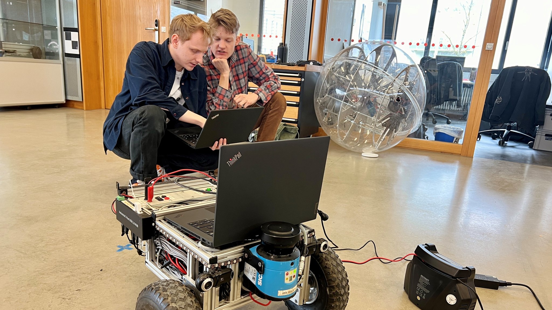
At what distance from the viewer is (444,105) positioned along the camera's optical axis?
13.1ft

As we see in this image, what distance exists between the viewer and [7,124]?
12.0 feet

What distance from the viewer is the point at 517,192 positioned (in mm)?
2646

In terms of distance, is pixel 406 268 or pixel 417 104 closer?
pixel 406 268

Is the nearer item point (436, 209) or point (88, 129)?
point (436, 209)

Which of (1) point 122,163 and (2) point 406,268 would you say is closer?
(2) point 406,268

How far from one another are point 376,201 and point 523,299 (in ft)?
3.18

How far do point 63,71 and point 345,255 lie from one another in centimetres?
519

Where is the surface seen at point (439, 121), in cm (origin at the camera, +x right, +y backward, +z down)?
(185, -402, -38)

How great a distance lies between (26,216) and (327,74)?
8.39ft

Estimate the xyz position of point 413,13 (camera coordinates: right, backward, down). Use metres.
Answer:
(1.54, -3.98, -1.59)

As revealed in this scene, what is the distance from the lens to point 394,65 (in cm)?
304

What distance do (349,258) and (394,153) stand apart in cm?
255

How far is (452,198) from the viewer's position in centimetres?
237

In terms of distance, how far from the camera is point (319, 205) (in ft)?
6.63

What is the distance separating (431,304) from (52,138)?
3302 millimetres

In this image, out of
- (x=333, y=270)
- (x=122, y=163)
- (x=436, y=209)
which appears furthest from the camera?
(x=122, y=163)

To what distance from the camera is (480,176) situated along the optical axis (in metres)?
3.05

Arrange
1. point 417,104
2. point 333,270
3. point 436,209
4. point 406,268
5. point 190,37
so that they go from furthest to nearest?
point 417,104 > point 436,209 > point 190,37 > point 406,268 > point 333,270

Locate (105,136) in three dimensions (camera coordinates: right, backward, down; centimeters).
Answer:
(-86, -178, -9)

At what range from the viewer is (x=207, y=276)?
2.55 feet

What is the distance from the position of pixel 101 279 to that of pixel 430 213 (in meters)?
1.71

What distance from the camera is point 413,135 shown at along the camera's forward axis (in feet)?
13.5
